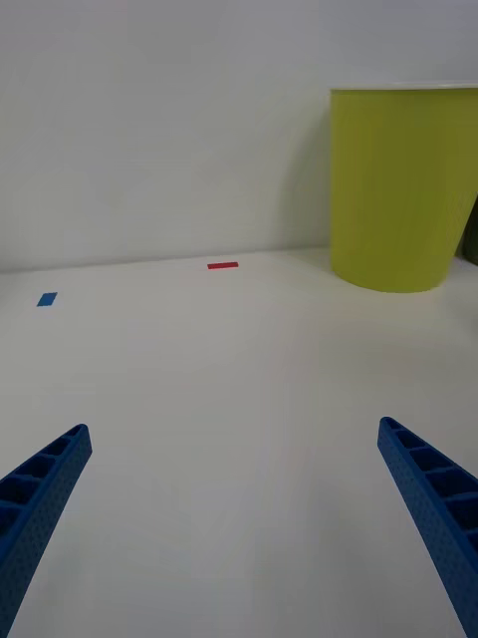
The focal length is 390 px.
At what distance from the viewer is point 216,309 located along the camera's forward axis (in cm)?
47.3

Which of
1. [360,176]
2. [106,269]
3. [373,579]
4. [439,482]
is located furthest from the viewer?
[106,269]

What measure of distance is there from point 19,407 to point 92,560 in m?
0.169

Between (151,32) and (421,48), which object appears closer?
(151,32)

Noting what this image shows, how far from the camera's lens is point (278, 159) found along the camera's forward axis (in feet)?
1.835

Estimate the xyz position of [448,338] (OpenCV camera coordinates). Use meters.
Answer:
(0.222, 0.018, 0.410)

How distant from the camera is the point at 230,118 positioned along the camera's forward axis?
52.0 cm

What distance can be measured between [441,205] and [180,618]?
0.449 m

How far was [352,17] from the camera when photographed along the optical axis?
47.8cm

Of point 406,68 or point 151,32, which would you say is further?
point 406,68

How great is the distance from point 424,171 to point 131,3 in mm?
379

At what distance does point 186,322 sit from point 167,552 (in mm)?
267

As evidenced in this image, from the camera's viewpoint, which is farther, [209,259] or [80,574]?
[209,259]

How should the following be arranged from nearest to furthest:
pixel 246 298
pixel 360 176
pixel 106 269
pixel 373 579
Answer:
pixel 373 579
pixel 360 176
pixel 246 298
pixel 106 269

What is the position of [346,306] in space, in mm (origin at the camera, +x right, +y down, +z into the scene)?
(132, -18, 475)

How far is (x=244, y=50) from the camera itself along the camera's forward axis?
0.480m

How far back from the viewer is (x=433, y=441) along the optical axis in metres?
0.285

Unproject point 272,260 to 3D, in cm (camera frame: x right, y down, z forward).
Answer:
(5.4, -9.3, 60.7)

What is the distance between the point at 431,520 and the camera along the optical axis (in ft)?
0.346

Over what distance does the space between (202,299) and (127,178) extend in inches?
8.16

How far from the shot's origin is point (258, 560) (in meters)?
0.209

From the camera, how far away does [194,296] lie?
0.506m

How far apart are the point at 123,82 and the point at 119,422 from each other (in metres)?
0.414
